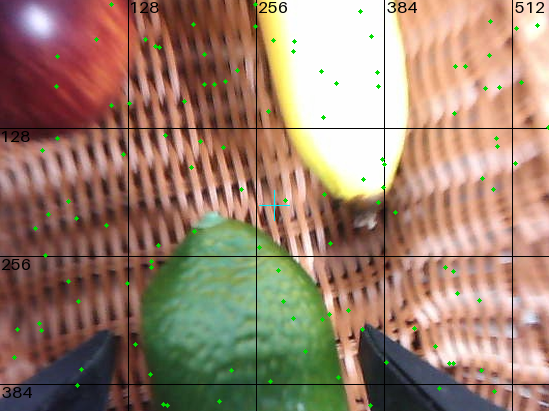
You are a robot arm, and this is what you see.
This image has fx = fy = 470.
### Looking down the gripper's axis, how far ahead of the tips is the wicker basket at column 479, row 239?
2.2 cm

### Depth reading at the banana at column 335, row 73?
13.2 cm

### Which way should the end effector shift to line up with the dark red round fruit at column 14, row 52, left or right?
left

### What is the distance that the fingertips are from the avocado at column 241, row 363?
2.0 cm

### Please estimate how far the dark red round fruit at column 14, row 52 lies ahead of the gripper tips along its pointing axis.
1.1 cm

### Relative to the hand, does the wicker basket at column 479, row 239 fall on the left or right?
right

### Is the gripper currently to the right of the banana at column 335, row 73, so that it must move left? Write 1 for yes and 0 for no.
0

